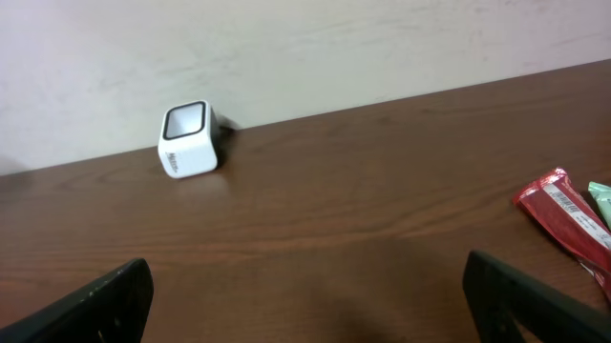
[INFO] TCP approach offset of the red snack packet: 16.3 cm.
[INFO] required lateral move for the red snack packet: Right.
